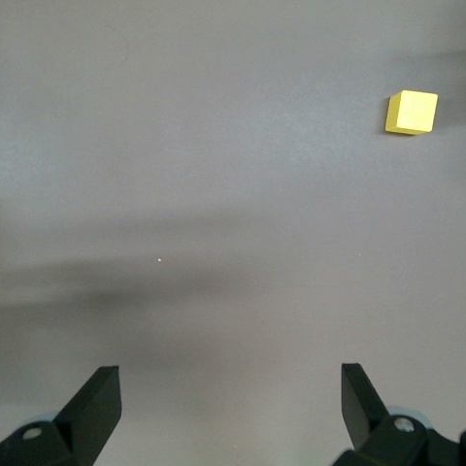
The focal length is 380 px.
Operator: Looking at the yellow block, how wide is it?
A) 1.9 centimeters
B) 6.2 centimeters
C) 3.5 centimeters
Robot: B
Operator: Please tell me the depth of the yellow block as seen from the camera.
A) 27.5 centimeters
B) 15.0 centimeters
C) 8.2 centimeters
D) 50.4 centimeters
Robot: D
